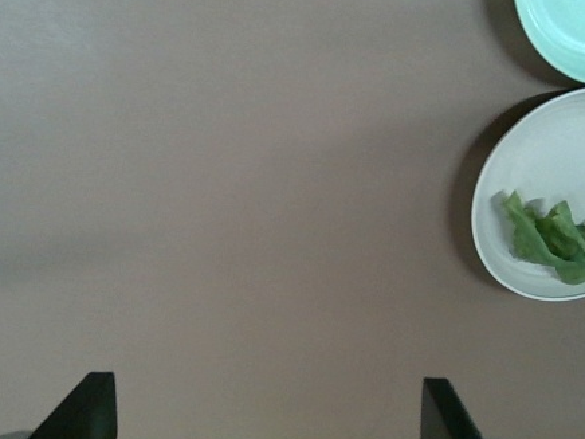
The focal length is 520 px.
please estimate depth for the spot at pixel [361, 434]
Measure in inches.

21.8 inches

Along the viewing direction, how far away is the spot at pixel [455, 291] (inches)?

19.6 inches

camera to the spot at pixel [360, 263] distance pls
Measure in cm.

47.6 centimetres

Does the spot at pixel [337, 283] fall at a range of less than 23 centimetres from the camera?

no

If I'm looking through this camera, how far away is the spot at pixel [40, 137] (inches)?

16.0 inches

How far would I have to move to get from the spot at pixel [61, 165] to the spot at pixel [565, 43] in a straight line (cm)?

41.4 centimetres

